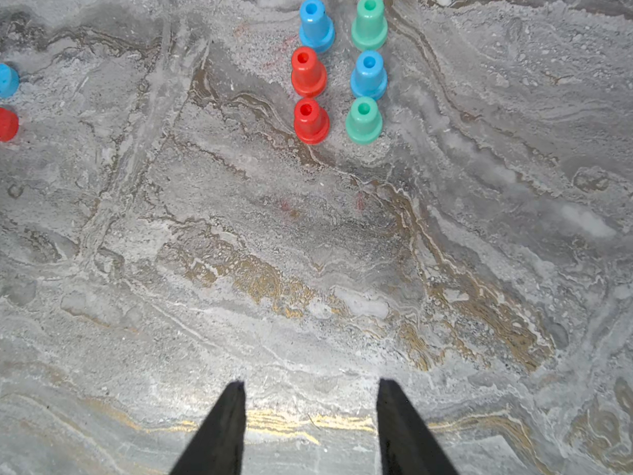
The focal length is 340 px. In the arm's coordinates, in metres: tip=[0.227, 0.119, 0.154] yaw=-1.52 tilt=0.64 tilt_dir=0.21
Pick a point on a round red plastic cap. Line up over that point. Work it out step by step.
Round red plastic cap: pixel (0, 125)
Where the gripper would land: (341, 321)
Gap right in the picture ≈ -0.281 m
Gap up in the picture ≈ 0.139 m
Picture right, in the arm's axes = (cos(yaw), sin(yaw)) = (cos(-1.52), sin(-1.52)) = (0.051, -0.999)
Picture up, in the arm's axes = (-sin(yaw), cos(yaw)) = (0.999, 0.051)
Move = gap right * picture right + gap up * picture up = -0.281 * (0.051, -0.999) + 0.139 * (0.999, 0.051) = (0.125, 0.288) m
Goal = tip + move = (0.227, 0.119) + (0.125, 0.288) = (0.352, 0.407) m
Length of the move = sqrt(0.125^2 + 0.288^2) = 0.314 m
Lined up to begin with (within 0.02 m)? 0.314 >= 0.02, so no
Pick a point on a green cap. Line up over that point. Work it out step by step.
Green cap: pixel (365, 122)
Where the gripper would land: (341, 321)
Gap right in the picture ≈ 0.017 m
Gap up in the picture ≈ 0.118 m
Picture right, in the arm's axes = (cos(yaw), sin(yaw)) = (cos(-1.52), sin(-1.52)) = (0.051, -0.999)
Picture up, in the arm's axes = (-sin(yaw), cos(yaw)) = (0.999, 0.051)
Move = gap right * picture right + gap up * picture up = 0.017 * (0.051, -0.999) + 0.118 * (0.999, 0.051) = (0.119, -0.011) m
Goal = tip + move = (0.227, 0.119) + (0.119, -0.011) = (0.346, 0.108) m
Length of the move = sqrt(0.119^2 + (-0.011)^2) = 0.120 m
Lined up to begin with (within 0.02 m)? 0.120 >= 0.02, so no
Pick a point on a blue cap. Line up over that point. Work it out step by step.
Blue cap: pixel (317, 32)
Where the gripper would land: (341, 321)
Gap right in the picture ≈ -0.015 m
Gap up in the picture ≈ 0.185 m
Picture right, in the arm's axes = (cos(yaw), sin(yaw)) = (cos(-1.52), sin(-1.52)) = (0.051, -0.999)
Picture up, in the arm's axes = (-sin(yaw), cos(yaw)) = (0.999, 0.051)
Move = gap right * picture right + gap up * picture up = -0.015 * (0.051, -0.999) + 0.185 * (0.999, 0.051) = (0.184, 0.024) m
Goal = tip + move = (0.227, 0.119) + (0.184, 0.024) = (0.411, 0.143) m
Length of the move = sqrt(0.184^2 + 0.024^2) = 0.186 m
Lined up to begin with (within 0.02 m)? 0.186 >= 0.02, so no
